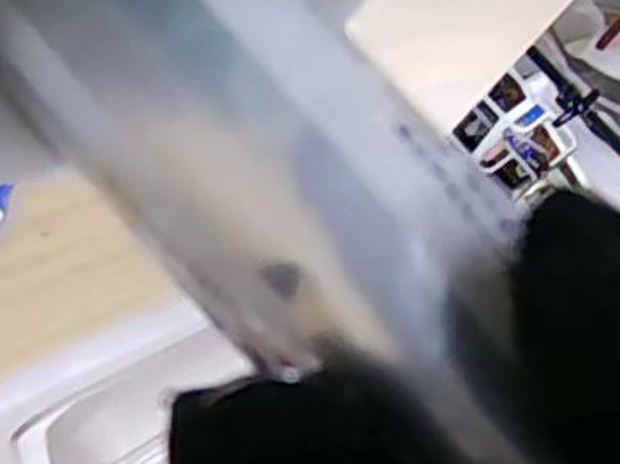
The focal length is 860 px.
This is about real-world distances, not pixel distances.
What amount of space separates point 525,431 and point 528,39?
832 mm

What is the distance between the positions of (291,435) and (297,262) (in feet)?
0.07

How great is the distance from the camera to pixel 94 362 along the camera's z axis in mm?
640

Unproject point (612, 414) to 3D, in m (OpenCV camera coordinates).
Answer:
(0.027, 0.017, 0.075)

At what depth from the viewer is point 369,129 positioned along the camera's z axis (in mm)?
100

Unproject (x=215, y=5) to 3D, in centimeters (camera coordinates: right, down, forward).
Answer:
(-1.1, -2.6, 10.2)

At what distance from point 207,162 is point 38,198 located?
0.32 metres

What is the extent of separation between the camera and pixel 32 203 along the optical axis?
15.71 inches

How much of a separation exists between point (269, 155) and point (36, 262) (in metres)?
0.39

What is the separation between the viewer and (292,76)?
0.10 meters

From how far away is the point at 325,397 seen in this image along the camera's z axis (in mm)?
90

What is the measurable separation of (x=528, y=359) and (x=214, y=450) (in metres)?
0.03

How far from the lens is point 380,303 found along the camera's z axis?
9.4cm

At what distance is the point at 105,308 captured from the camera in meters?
0.61

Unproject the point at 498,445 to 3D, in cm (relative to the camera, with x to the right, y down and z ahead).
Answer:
(2.0, 2.3, 9.0)

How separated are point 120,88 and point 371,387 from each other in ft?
0.15

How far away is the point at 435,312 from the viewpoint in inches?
3.65

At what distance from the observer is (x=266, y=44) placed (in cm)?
10.1
